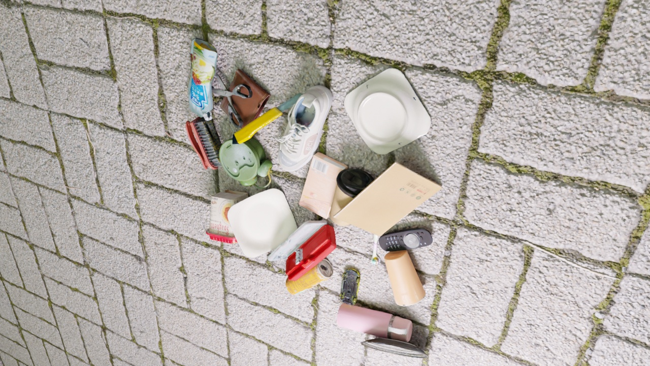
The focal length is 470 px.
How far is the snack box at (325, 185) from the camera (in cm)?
115.6
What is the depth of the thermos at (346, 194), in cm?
110.3
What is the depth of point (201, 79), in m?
1.142
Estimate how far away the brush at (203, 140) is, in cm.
124.3
